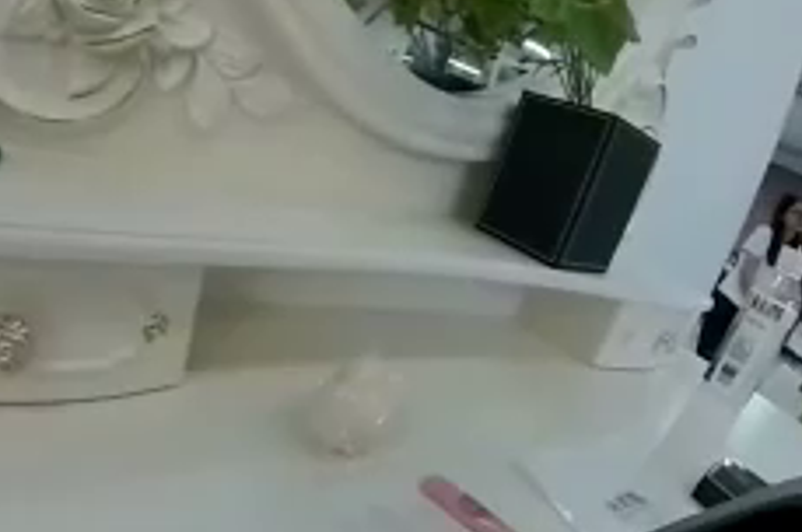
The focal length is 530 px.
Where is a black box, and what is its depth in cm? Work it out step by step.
Position in the image: (569, 176)
Opposite edges: (541, 262), (594, 109)
Size in the image = sqrt((594 - 541)**2 + (262 - 109)**2) = 162 px
True size ~ 11.8 cm
Distance = focal length * true size / size in the image = 530 * 11.8 / 162 = 38.6 cm
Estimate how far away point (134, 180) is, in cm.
30.0
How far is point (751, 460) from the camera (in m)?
0.383
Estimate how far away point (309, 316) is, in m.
0.399
